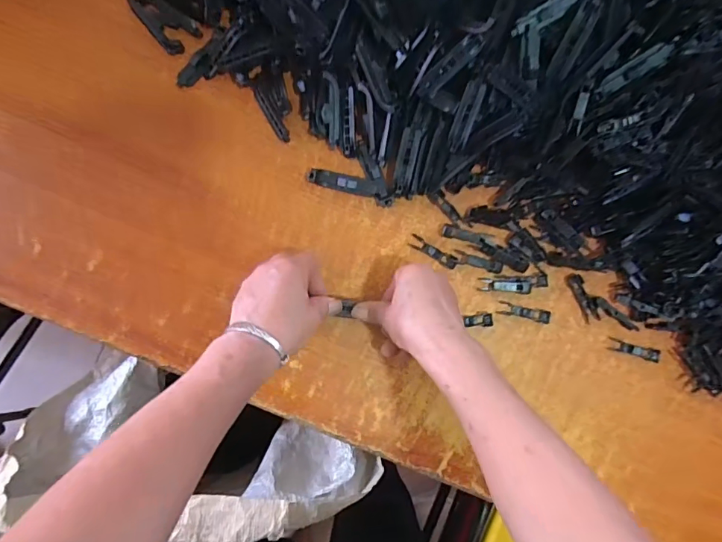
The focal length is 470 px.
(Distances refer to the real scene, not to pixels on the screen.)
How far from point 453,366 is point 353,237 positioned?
19.3cm

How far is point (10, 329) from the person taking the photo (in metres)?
0.807

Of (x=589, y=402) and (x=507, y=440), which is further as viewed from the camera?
(x=589, y=402)

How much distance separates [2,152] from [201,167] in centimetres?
20.2

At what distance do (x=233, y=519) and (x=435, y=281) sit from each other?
1.026 ft

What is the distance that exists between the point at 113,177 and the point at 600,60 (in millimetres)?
484

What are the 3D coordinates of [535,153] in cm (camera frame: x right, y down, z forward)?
(17.5, -11.8, 47.3)

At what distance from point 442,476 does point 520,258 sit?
242 millimetres

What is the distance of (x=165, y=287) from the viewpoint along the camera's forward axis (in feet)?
1.595

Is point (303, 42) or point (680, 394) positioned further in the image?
point (680, 394)

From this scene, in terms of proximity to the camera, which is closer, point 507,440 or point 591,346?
point 507,440

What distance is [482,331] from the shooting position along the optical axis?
49.9cm

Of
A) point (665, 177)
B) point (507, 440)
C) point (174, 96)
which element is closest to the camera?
point (507, 440)

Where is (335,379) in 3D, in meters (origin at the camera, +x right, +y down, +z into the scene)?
(-0.027, 0.113, 0.491)

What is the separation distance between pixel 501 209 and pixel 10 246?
508 millimetres

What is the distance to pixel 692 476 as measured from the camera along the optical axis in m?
0.505

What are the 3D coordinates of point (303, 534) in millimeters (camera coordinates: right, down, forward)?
(-128, 591, 1056)

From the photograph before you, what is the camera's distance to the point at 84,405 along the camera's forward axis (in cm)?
56.0

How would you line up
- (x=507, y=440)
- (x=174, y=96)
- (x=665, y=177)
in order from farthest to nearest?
(x=174, y=96)
(x=665, y=177)
(x=507, y=440)

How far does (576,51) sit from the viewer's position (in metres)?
0.430

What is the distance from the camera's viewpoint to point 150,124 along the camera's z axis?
0.492m

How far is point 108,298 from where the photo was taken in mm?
485

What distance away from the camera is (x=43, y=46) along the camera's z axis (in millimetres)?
494
